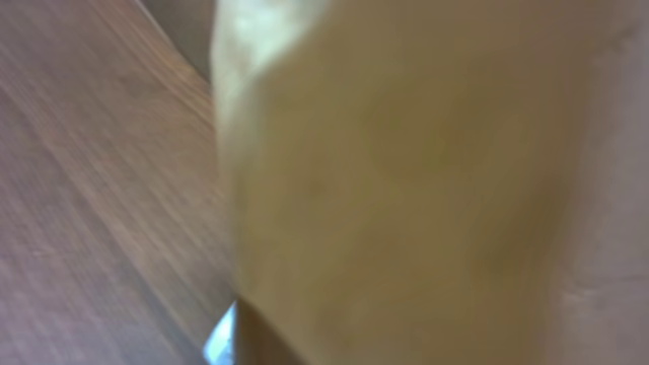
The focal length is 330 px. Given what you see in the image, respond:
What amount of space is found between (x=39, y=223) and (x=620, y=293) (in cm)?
33.4

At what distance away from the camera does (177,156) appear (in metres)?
0.30

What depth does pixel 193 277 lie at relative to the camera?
0.24m

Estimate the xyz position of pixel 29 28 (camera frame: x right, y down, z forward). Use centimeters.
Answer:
(-30.0, -15.6, 33.6)

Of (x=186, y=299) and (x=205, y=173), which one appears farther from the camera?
(x=205, y=173)

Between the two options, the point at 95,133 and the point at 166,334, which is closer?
the point at 166,334

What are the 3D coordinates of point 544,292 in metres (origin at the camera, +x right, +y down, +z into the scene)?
(0.095, 0.048, 0.139)

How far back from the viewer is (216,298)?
0.795 feet

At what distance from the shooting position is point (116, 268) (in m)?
0.23

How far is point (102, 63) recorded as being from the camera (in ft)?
1.12

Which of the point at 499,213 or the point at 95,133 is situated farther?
the point at 95,133

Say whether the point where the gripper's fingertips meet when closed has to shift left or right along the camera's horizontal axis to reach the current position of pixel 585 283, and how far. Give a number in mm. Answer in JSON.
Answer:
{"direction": "right", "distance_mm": 107}

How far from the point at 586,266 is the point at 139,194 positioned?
0.29m

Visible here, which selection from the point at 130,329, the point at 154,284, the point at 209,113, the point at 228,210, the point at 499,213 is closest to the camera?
the point at 499,213

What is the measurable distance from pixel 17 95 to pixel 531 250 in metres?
0.40

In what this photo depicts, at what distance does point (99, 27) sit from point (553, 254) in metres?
0.47

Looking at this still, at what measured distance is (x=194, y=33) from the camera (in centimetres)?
38.3

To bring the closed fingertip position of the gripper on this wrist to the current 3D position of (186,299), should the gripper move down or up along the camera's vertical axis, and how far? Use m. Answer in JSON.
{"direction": "down", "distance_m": 0.050}

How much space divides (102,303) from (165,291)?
0.125 ft

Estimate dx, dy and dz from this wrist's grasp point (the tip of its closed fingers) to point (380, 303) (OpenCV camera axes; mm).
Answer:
(29, 25, 64)

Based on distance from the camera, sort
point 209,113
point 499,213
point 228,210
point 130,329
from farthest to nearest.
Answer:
point 209,113 > point 228,210 > point 130,329 > point 499,213

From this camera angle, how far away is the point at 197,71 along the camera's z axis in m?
0.39

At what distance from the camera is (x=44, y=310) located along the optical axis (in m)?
0.20

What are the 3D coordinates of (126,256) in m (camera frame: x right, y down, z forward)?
(-0.142, 0.055, 0.238)

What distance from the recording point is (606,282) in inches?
5.05

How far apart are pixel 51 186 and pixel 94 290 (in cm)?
9.4

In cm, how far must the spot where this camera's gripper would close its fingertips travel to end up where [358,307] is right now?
7.4
